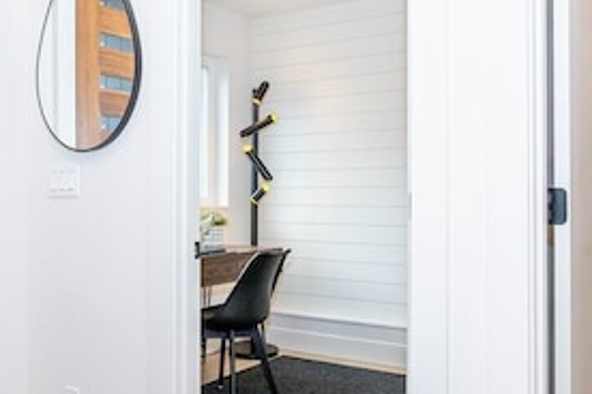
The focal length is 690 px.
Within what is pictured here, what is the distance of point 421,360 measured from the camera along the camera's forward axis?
1.76m

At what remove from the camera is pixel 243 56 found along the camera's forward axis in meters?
5.26

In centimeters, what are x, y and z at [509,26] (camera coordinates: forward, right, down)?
(165, 49, -40)

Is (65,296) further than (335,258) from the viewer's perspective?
No

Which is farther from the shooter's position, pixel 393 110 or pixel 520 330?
pixel 393 110

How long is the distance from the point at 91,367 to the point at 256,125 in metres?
3.05

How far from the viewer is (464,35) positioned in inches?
66.8

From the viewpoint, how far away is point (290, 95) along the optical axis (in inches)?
203

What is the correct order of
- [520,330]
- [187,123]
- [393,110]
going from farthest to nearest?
[393,110]
[187,123]
[520,330]

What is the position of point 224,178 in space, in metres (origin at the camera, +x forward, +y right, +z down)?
(5.09, -0.54, -0.13)

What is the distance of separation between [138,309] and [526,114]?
136 cm

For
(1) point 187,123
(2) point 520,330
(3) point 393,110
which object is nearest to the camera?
(2) point 520,330

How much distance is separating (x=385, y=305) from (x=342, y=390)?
2.98 feet

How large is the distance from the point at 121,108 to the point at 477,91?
1.18m

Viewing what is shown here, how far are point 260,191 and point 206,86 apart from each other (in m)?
0.88

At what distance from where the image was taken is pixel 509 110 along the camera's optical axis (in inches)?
64.9

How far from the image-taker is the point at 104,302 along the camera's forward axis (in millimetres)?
2352

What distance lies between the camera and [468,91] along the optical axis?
66.6 inches

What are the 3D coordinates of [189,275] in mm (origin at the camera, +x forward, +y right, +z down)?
(2233, -352, 257)

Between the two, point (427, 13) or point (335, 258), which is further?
point (335, 258)

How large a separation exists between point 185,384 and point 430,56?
1.27 m

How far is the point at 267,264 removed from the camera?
11.7 ft

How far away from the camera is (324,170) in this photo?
5005 mm
